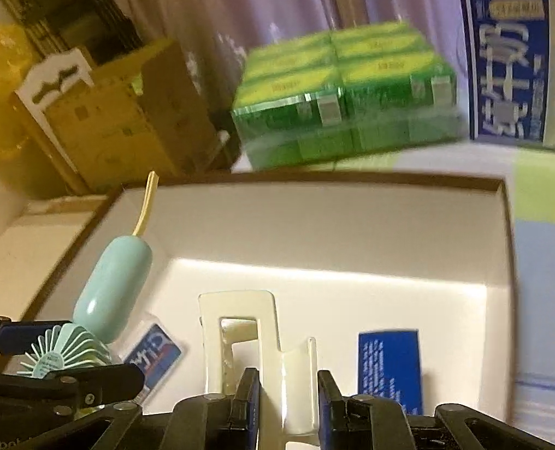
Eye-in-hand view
Depth estimate for the spot at pixel x=147, y=82, please. Use a full sentence.
=> The spot at pixel x=147, y=82 lies at roughly 992 mm from the camera.
How far is it from the spot at pixel x=524, y=312 over to the spot at pixel x=20, y=118? Use a full sentence.
=> The 3D distance between the spot at pixel x=524, y=312 and the spot at pixel x=20, y=118 comes to 1408 mm.
Point to the cream plastic clip. Answer "skip" if you can't see it.
=> x=240, y=309
